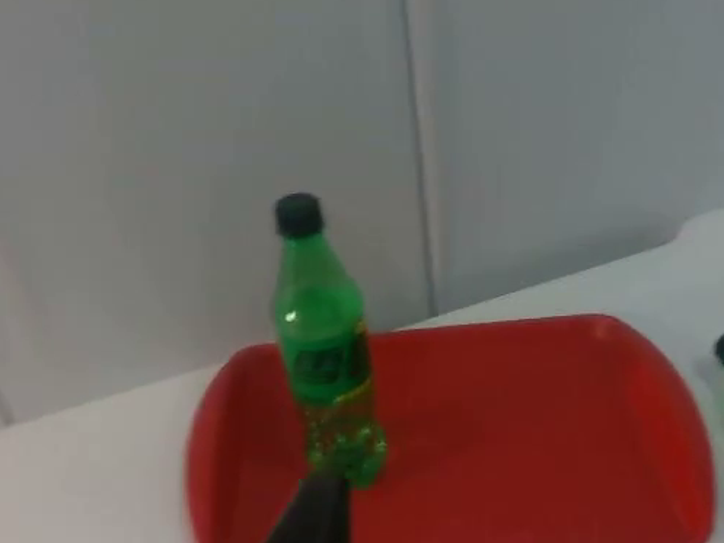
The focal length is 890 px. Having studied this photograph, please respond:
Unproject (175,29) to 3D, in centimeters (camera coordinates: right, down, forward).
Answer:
(-13.0, -16.9, 63.2)

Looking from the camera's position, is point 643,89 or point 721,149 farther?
point 721,149

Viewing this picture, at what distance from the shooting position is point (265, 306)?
0.79 meters

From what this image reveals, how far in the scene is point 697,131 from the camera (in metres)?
0.87

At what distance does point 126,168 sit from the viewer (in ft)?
2.21

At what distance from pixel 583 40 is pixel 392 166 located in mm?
194

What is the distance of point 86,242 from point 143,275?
0.06m

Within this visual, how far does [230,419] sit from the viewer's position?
2.364 feet

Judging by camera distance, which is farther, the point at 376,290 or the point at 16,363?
the point at 376,290

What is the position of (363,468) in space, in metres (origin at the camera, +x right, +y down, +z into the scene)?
(0.001, 0.145, 0.654)

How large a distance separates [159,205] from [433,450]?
286mm

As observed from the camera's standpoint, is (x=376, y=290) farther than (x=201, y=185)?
Yes

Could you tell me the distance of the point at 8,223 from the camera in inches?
26.15

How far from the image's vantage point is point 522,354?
0.77m

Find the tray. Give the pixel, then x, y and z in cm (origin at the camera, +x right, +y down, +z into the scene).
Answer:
[529,431], at (13.1, 12.5, 69.4)

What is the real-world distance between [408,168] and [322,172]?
0.08 metres

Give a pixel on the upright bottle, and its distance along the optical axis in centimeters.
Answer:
(322, 344), 57.5 centimeters

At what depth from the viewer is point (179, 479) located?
27.34 inches

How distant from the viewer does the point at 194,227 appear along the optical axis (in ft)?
2.37
